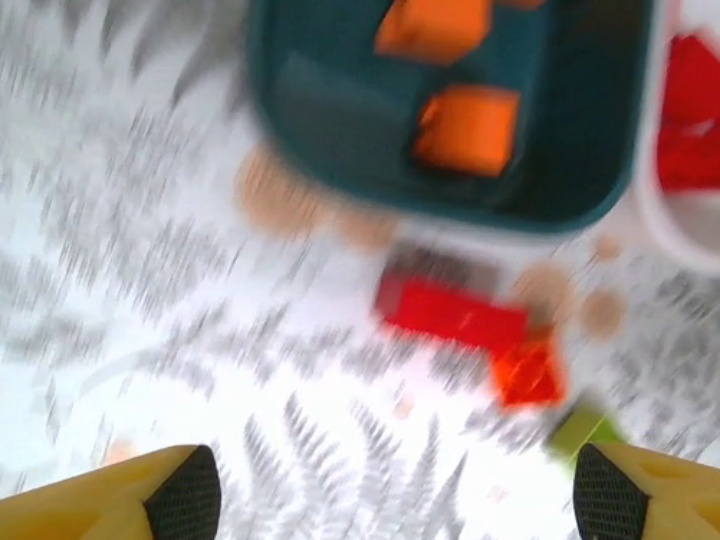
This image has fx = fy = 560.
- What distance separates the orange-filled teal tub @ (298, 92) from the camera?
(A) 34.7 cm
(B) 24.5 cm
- (B) 24.5 cm
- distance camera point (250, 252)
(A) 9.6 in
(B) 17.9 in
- (A) 9.6 in
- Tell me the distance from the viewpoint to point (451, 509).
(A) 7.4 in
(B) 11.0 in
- (B) 11.0 in
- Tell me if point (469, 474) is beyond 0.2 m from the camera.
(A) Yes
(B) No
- (A) Yes
